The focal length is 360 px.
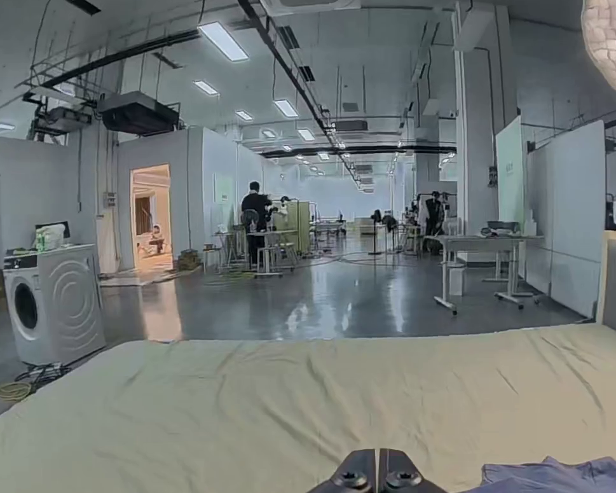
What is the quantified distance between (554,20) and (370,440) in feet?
27.080

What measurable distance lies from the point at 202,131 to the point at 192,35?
264.4cm

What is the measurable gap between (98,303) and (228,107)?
6.367 meters

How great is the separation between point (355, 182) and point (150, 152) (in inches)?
176.77

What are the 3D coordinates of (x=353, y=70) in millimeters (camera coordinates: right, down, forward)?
(917, -4167, 7923)

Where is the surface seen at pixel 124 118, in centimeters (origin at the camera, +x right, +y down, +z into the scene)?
(-370.1, -259.8, 651.7)

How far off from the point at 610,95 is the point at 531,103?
2.238 metres

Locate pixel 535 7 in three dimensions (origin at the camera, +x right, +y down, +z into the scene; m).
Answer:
(3.959, -4.783, 5.026)

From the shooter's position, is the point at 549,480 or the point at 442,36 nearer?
the point at 549,480

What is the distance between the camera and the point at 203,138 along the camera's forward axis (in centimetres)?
721.6

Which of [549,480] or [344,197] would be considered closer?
[549,480]

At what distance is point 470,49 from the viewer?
15.622 feet

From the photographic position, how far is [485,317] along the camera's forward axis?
2.974m

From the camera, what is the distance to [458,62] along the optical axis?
581.8 centimetres

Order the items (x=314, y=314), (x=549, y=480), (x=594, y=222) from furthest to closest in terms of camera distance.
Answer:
1. (x=314, y=314)
2. (x=594, y=222)
3. (x=549, y=480)

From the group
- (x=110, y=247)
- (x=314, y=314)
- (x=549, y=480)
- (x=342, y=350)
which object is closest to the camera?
(x=549, y=480)

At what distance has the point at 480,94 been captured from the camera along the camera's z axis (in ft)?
18.531

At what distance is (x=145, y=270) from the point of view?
723.4 centimetres

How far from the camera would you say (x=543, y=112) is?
6.261 metres

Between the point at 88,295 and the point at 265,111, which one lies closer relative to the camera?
the point at 88,295

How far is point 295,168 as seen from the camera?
7.876 meters

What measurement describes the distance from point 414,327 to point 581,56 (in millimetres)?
7557

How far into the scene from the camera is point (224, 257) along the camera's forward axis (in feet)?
23.156
